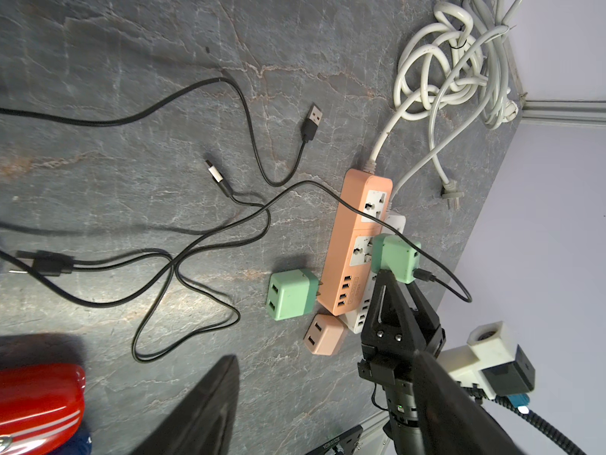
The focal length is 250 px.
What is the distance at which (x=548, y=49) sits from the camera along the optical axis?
0.41 m

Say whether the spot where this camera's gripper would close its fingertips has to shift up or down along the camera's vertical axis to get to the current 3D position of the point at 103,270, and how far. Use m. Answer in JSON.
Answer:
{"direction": "up", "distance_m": 0.023}

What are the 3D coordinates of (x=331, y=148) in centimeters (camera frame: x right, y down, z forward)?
(3.1, -7.5, 25.7)

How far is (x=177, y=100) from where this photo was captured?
173mm

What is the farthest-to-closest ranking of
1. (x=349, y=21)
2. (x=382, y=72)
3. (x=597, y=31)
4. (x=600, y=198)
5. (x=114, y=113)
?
1. (x=600, y=198)
2. (x=597, y=31)
3. (x=382, y=72)
4. (x=349, y=21)
5. (x=114, y=113)

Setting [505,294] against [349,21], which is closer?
[349,21]

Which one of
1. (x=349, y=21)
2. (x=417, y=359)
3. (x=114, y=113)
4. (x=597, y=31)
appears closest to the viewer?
(x=417, y=359)

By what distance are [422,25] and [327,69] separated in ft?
0.47

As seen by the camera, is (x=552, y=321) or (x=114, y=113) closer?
(x=114, y=113)

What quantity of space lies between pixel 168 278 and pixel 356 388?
413 mm

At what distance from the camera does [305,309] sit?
0.27 meters

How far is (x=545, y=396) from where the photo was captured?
1.594 ft

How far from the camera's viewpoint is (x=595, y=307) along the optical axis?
45.1 cm

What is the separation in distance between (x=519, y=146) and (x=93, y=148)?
2.480 ft

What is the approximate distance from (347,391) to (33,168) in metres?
0.48

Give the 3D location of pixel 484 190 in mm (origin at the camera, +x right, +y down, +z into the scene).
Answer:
(406, -77, 540)

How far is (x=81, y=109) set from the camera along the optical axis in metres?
0.15

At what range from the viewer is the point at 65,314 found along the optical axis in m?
0.18

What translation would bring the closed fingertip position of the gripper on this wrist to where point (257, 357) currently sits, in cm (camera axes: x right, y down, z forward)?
(-5.7, 8.8, 19.9)

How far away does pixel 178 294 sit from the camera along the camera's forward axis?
0.714ft

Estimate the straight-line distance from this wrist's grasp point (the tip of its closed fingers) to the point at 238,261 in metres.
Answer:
0.16

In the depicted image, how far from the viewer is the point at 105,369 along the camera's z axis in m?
0.20

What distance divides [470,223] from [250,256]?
0.53 m

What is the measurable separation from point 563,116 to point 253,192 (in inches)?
27.28

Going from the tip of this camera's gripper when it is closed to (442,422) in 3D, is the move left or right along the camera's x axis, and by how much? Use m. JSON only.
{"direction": "right", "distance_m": 0.028}

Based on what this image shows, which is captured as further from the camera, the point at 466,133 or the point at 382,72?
the point at 466,133

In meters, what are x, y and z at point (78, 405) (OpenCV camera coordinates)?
(-0.144, 0.107, 0.177)
